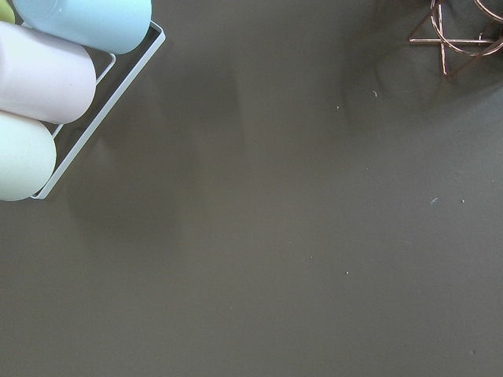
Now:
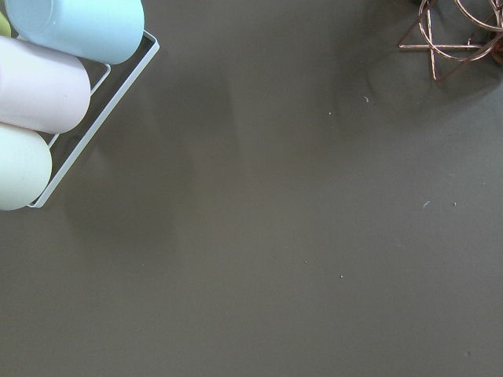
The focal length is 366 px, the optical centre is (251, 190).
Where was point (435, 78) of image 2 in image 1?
[445, 72]
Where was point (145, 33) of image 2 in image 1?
[152, 23]
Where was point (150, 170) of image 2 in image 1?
[155, 162]
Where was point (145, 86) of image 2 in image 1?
[150, 77]
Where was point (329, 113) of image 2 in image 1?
[337, 107]
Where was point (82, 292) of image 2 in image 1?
[85, 285]
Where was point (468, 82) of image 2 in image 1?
[479, 77]
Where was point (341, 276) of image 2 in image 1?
[346, 273]
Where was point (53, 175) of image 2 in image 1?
[56, 166]
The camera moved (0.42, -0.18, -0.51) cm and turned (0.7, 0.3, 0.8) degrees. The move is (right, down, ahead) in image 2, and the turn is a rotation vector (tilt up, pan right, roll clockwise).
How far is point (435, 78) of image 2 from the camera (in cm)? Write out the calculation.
Match in image 1: (445, 72)
Lens distortion: small
Without the rotation = (445, 72) rotated by (-0.7, -0.3, -0.8) degrees = (440, 75)
Shift in x = 440 - 435 = 5 px, too small to triangulate
Depth by eye: about 42.6 cm
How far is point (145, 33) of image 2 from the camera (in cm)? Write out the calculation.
Match in image 1: (152, 23)
Lens distortion: small
Without the rotation = (152, 23) rotated by (-0.7, -0.3, -0.8) degrees = (148, 30)
Shift in x = 148 - 145 = 3 px, too small to triangulate
Depth by eye: about 40.8 cm
